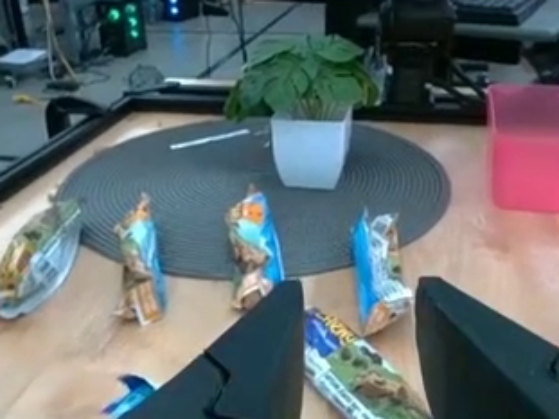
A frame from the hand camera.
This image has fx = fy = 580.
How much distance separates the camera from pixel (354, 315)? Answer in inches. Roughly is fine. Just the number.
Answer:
15
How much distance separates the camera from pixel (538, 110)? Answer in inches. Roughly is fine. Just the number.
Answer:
25
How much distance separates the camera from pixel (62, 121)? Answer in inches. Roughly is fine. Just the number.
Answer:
29
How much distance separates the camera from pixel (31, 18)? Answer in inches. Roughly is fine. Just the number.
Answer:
149
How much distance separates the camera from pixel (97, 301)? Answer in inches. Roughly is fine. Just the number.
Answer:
16
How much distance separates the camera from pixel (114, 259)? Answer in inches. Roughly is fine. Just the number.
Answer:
18
